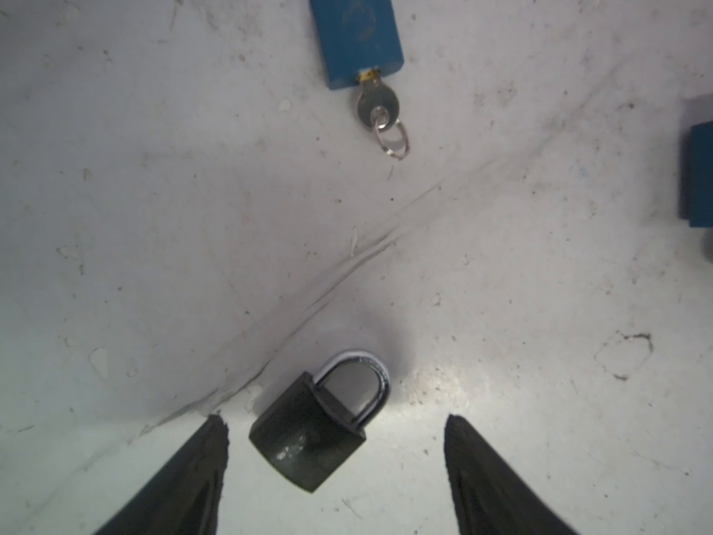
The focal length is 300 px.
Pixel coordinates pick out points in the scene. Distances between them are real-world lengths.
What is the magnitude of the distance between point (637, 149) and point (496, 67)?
0.198 feet

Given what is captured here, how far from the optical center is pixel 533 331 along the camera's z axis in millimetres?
122

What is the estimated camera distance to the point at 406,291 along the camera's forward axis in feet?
0.371

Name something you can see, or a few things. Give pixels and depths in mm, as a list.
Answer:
- black padlock [308, 440]: 105 mm
- marble table [104, 232]: 97 mm

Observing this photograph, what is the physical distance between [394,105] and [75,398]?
0.148m

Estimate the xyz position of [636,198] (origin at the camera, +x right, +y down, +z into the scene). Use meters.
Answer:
(0.104, -0.024, 0.118)

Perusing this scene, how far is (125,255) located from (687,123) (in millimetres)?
205

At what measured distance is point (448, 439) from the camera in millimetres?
98

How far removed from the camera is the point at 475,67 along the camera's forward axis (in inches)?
4.08

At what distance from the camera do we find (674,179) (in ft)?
0.390

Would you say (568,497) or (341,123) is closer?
(341,123)

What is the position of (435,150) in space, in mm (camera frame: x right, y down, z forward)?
(27, -38, 106)

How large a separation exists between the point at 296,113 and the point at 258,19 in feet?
0.094

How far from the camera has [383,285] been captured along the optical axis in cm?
11.2

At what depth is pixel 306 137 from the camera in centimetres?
10.1

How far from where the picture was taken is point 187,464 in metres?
0.072

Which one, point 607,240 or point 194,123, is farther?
point 607,240
